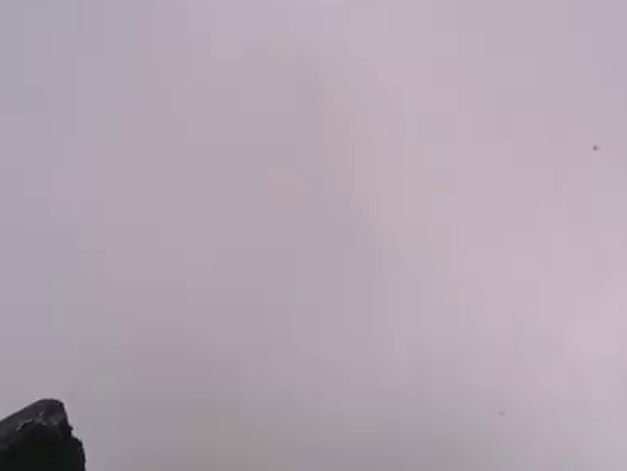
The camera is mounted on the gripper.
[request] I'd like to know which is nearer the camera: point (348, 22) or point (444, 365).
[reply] point (444, 365)
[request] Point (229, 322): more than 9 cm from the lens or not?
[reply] yes
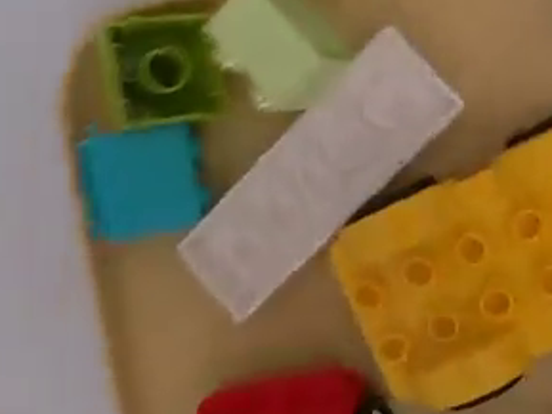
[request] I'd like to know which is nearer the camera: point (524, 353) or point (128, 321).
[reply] point (524, 353)
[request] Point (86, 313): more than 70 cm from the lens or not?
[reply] no
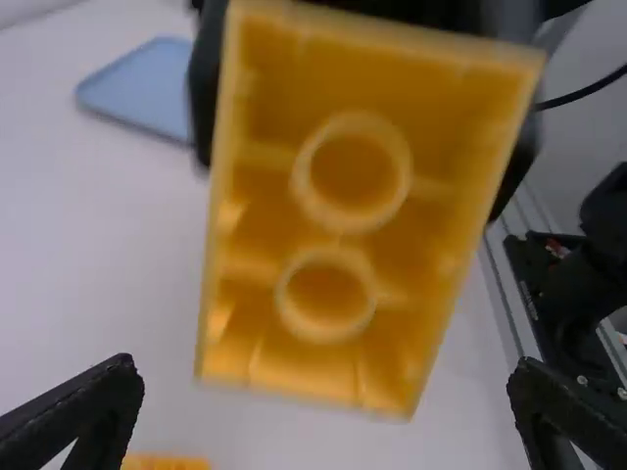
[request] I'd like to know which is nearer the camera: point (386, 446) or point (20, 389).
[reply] point (20, 389)
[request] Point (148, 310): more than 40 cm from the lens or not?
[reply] no
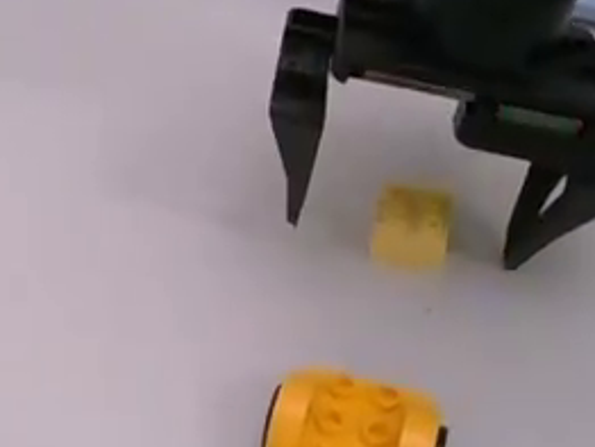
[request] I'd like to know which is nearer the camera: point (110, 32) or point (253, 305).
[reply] point (253, 305)
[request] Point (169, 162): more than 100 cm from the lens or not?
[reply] no
